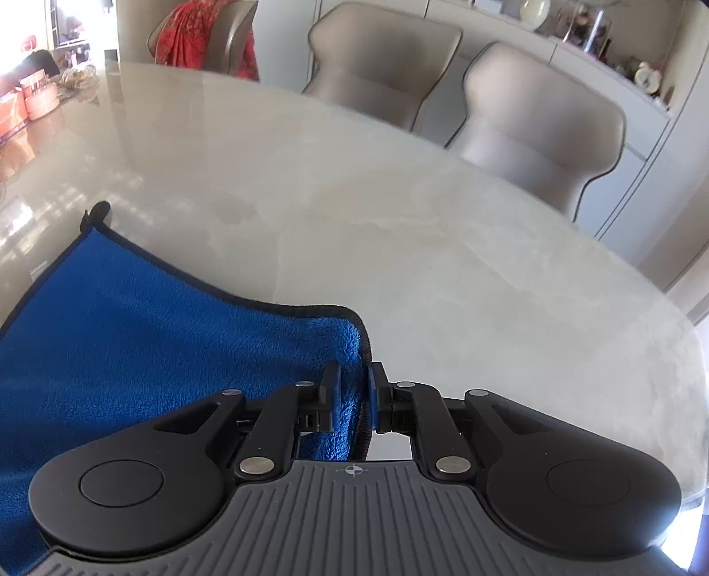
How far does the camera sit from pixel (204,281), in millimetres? 206
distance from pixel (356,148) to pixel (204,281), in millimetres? 236
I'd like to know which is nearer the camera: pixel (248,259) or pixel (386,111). pixel (248,259)
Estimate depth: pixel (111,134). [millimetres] 337
